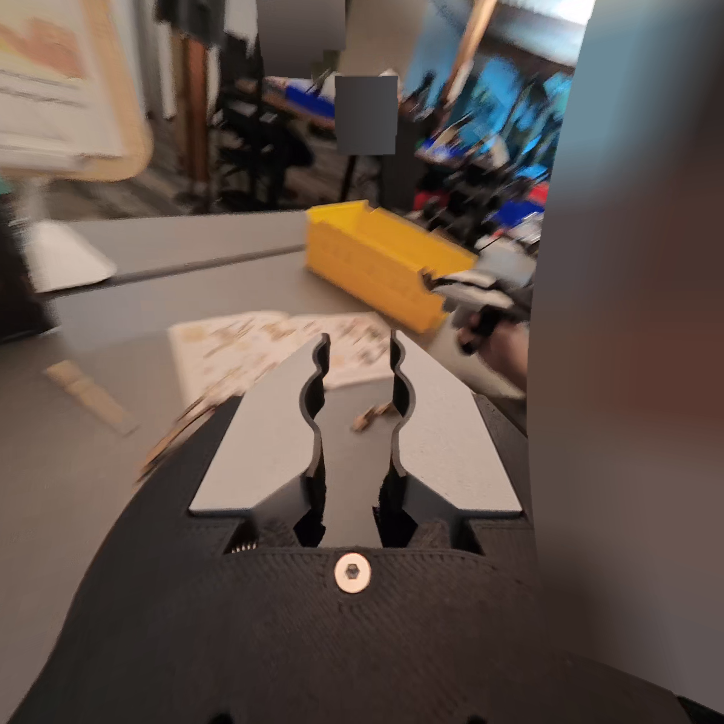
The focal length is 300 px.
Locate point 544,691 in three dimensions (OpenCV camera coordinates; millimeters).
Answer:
(23, 42, 39)

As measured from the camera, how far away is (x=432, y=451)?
0.076 metres

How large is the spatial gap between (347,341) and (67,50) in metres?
0.393

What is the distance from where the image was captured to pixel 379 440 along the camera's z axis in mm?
336

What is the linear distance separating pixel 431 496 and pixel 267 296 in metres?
0.454

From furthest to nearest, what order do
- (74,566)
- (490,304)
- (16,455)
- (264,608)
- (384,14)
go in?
(384,14)
(490,304)
(16,455)
(74,566)
(264,608)

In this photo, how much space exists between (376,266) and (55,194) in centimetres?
243.0

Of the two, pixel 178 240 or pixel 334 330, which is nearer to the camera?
pixel 334 330

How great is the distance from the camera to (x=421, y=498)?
0.224 ft

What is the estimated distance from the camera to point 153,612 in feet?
0.151

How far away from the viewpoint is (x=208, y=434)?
0.267 feet

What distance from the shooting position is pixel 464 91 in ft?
16.136

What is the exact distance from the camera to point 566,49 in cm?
431.4

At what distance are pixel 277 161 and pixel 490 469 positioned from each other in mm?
2810

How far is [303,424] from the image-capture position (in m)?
0.084

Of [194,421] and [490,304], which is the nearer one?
[194,421]

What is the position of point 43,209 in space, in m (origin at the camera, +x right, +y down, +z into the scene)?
(-1.764, -0.847, 1.682)

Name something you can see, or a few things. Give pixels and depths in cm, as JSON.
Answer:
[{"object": "yellow bin", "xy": [376, 258], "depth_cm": 50.7}, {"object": "wooden strip", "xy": [90, 396], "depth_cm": 27.0}, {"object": "booklet", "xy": [270, 345], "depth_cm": 37.5}]
